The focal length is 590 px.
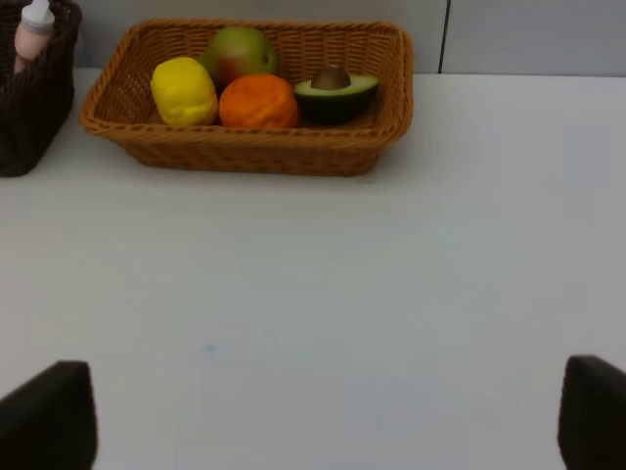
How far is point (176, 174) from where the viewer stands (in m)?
0.577

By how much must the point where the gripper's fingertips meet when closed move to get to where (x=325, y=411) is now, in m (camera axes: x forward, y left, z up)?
(0.283, -0.004, -0.086)

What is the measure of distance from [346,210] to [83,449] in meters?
0.433

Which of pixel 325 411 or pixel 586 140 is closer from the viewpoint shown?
pixel 325 411

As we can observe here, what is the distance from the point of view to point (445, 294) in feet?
1.525

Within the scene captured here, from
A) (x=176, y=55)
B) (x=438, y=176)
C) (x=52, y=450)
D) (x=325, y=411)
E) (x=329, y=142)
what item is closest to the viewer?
(x=52, y=450)

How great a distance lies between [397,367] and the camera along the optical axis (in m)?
0.423

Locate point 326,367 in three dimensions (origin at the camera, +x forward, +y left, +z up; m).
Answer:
(0.425, -0.010, -0.092)

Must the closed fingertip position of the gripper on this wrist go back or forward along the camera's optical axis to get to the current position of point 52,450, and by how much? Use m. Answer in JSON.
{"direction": "back", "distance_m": 0.020}

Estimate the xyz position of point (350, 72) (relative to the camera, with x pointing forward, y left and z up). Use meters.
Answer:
(0.636, -0.041, 0.179)

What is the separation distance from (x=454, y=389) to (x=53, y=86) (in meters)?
0.460

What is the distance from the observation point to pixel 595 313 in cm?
44.6

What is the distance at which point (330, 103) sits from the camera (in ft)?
1.856

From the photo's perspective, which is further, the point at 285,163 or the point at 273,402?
the point at 285,163

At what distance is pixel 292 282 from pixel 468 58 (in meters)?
0.347

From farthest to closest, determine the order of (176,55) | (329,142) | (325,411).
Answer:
1. (176,55)
2. (329,142)
3. (325,411)

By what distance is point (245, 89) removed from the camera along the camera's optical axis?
54.5cm

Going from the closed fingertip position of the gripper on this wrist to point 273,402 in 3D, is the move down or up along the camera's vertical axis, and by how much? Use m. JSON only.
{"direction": "down", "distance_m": 0.082}

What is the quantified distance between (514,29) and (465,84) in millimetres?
72

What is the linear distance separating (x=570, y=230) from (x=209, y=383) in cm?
32.3

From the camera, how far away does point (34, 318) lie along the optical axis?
467mm

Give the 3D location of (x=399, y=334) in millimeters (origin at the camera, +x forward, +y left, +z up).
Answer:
(442, -65, -71)

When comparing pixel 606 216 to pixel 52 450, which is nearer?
pixel 52 450

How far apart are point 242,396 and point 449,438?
14.2 cm

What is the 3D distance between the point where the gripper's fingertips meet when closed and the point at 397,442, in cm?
28.9

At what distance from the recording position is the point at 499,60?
0.653 meters

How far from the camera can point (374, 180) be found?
1.835 ft
